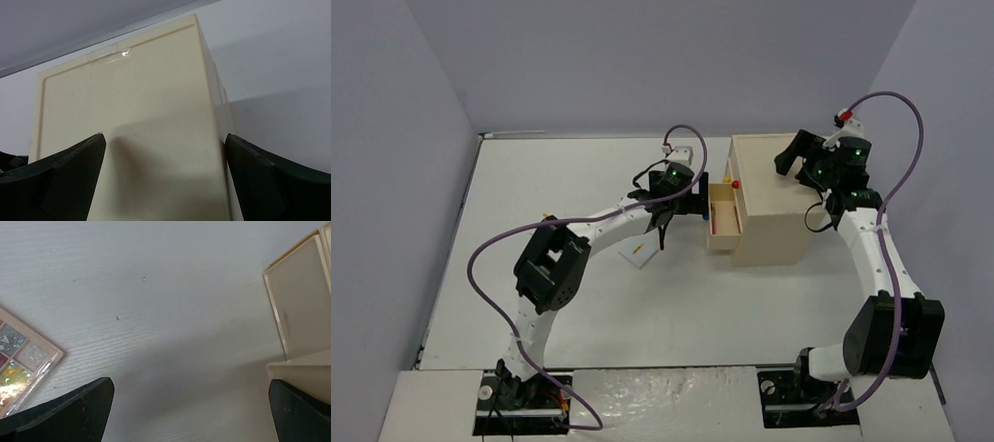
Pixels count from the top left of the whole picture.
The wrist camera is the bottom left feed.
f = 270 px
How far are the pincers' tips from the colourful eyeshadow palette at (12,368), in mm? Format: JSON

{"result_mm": 140}

